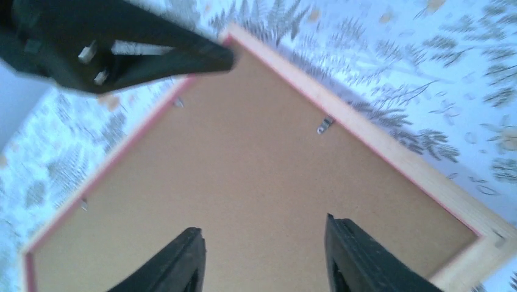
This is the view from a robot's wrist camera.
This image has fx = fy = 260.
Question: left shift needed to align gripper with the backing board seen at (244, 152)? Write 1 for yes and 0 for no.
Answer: 1

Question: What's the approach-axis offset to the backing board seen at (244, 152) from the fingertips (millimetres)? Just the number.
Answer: 163

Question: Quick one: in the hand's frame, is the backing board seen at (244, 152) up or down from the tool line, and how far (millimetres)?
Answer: down by 44

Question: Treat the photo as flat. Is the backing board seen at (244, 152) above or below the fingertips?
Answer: above

